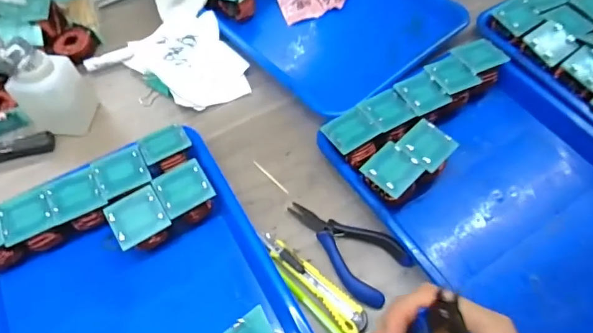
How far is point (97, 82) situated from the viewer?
55.7 cm

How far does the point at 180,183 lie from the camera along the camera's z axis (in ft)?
1.359

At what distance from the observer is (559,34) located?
1.654 ft

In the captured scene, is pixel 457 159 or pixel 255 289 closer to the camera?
pixel 255 289

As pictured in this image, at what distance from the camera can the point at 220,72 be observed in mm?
545

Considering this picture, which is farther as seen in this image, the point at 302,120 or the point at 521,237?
the point at 302,120

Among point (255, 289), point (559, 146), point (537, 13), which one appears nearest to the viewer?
point (255, 289)

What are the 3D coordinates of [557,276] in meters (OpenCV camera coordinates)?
(0.242, 0.102, 0.399)

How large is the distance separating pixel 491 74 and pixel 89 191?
1.446 feet

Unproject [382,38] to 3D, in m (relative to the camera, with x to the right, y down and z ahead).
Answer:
(0.110, -0.165, 0.551)

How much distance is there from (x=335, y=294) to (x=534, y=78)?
335 millimetres

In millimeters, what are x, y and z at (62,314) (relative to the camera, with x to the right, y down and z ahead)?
(-210, 133, 393)

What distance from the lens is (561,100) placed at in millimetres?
474

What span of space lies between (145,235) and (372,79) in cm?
29.7

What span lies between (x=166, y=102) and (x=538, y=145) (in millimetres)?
434

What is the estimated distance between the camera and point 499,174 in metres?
0.455

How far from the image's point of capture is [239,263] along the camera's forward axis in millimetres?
419

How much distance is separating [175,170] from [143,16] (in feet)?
1.178

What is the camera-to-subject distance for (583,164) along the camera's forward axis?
17.75 inches

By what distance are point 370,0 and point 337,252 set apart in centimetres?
36.9

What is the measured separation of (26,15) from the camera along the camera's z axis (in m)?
0.553

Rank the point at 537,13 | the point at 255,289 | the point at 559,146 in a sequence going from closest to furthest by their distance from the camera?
1. the point at 255,289
2. the point at 559,146
3. the point at 537,13

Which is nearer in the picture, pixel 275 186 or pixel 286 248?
pixel 286 248
